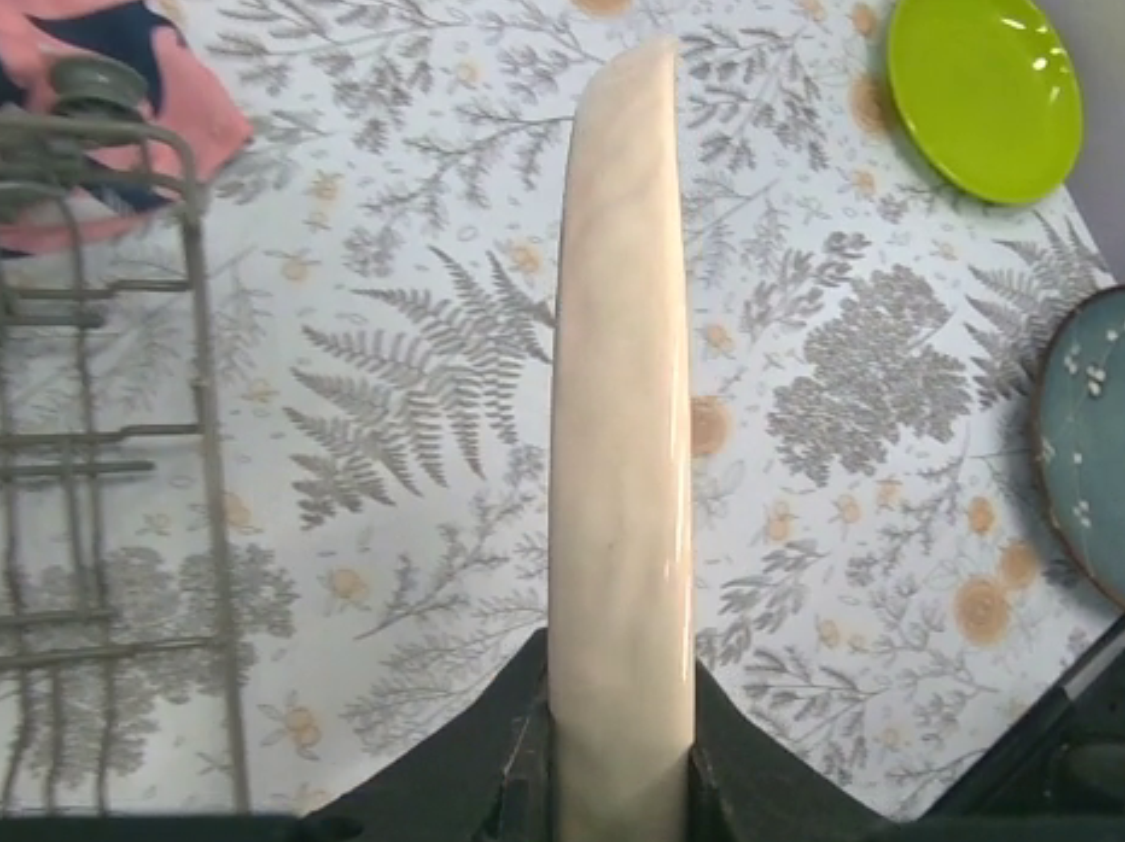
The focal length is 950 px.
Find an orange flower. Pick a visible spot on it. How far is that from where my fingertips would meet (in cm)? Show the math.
Where the fingertips would meet: pixel (612, 654), depth ≈ 14.9 cm
Orange flower: pixel (981, 604), depth ≈ 54.5 cm
Forward = object depth - fingertip depth = 54.5 - 14.9 = 39.6 cm
Right of the fingertips ≈ 20.9 cm
Down from the fingertips ≈ 1.9 cm
Total distance = √(forward² + right² + down²) = √(39.6² + 20.9² + 1.9²) = 44.8 cm
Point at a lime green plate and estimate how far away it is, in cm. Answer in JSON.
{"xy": [986, 90], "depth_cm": 58.3}
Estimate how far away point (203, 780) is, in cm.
37.9
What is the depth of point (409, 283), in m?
0.435
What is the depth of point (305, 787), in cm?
39.3
